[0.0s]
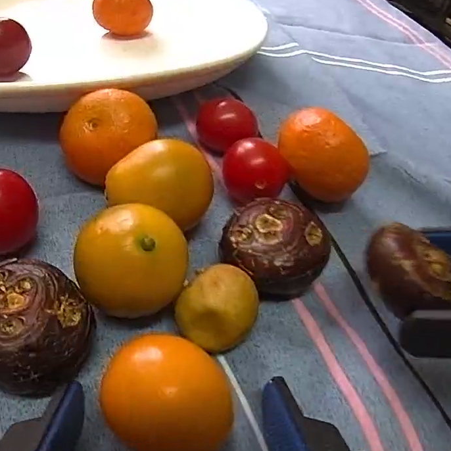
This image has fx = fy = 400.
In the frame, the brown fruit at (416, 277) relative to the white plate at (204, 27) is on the right.
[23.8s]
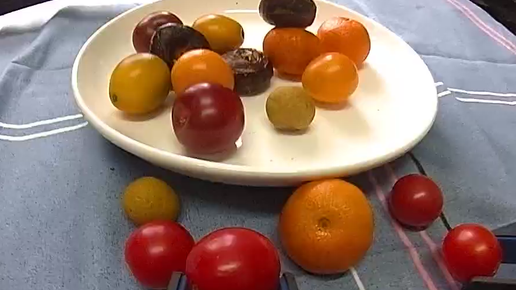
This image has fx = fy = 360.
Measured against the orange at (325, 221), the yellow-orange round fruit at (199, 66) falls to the left in the image.
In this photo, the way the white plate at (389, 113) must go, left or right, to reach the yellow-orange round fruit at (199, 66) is left.
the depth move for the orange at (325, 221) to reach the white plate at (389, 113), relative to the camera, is farther
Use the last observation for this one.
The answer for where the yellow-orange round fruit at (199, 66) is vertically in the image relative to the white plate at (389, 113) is up.
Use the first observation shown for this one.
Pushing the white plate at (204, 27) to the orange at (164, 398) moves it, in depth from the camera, closer
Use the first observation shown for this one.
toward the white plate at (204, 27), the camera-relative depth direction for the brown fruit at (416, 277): farther
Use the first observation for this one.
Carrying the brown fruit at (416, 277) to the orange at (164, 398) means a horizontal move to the left in the frame.
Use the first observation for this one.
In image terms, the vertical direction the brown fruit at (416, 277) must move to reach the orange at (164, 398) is down.
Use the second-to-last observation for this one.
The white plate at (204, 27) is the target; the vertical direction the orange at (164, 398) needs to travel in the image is up.
